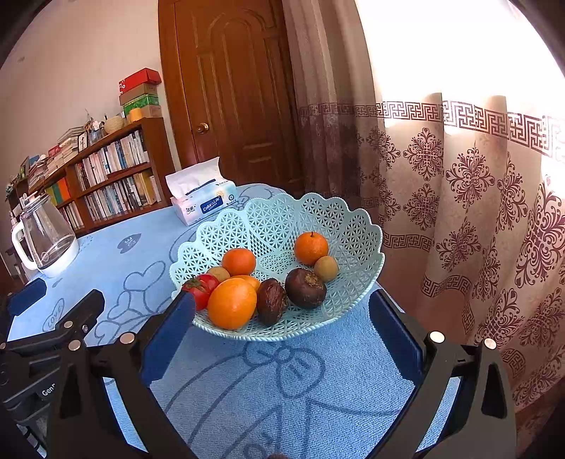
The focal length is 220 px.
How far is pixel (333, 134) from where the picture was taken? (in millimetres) 818 millimetres
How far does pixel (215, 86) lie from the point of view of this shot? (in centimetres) 106.5 centimetres
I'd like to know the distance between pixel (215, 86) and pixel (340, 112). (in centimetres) 80.4 centimetres
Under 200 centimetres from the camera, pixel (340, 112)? yes
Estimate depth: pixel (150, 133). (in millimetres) 992 millimetres
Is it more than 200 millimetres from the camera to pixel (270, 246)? yes
